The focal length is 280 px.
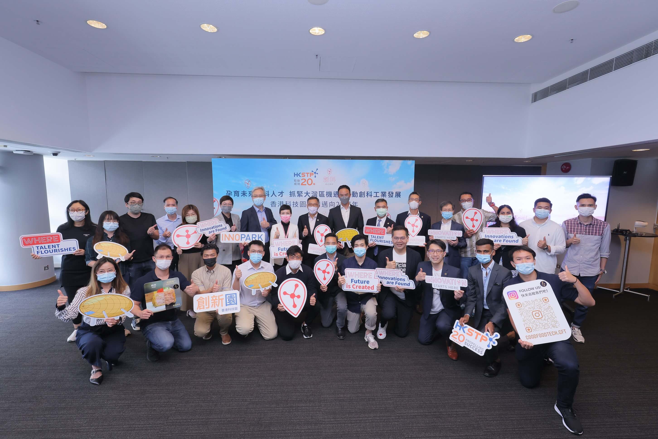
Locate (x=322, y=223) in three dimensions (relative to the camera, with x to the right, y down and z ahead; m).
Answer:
(-0.11, 0.06, 4.50)

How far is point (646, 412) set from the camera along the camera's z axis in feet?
7.88

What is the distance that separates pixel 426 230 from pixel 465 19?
8.93ft

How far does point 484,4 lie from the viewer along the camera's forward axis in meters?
2.86

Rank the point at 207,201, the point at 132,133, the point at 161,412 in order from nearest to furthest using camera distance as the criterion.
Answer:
the point at 161,412
the point at 132,133
the point at 207,201

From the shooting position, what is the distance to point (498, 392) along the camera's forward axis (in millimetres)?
2631

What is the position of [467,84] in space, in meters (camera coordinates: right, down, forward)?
(2.58, -2.51, 5.18)

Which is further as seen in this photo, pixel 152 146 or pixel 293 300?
pixel 152 146

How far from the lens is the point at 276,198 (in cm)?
529

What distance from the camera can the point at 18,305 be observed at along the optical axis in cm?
460

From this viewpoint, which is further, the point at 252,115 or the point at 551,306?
the point at 252,115

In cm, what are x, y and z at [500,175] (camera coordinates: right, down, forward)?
(322, -83, 522)

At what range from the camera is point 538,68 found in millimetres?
4434

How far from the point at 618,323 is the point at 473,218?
103 inches

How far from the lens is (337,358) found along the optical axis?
10.2 feet

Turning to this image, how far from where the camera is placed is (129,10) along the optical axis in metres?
2.99

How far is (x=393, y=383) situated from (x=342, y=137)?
402 centimetres

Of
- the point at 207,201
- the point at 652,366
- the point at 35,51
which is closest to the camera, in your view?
the point at 652,366

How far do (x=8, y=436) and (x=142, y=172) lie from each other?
17.2 feet

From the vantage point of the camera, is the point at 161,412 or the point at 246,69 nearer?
the point at 161,412

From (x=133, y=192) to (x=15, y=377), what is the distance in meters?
2.23

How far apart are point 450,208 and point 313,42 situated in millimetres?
2926

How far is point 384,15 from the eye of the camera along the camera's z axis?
3.07 m
